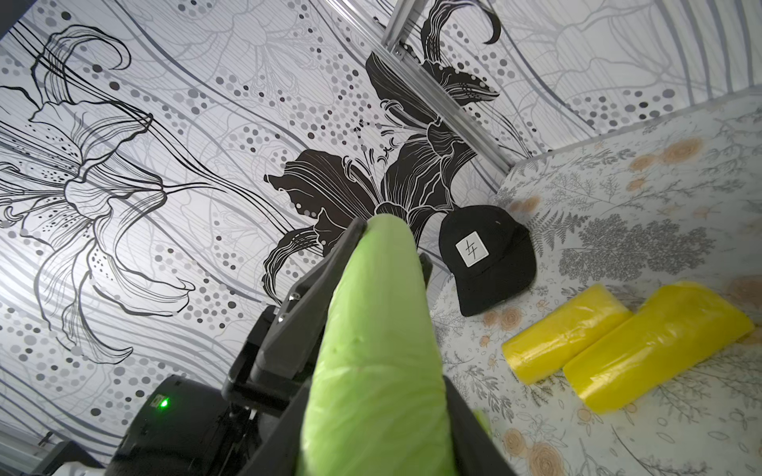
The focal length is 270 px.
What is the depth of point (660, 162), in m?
0.365
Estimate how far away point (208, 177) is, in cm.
55.6
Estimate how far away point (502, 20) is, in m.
0.458
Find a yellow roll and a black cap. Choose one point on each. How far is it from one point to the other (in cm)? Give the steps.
Yellow roll: at (557, 338), depth ≈ 30.5 cm
Black cap: at (485, 243), depth ≈ 49.9 cm
Difference in the image plane ≈ 9.7 cm
Depth difference = 49.9 − 30.5 = 19.4 cm
Total distance = √(difference in the image plane² + depth difference²) = √(9.7² + 19.4²) = 21.7 cm
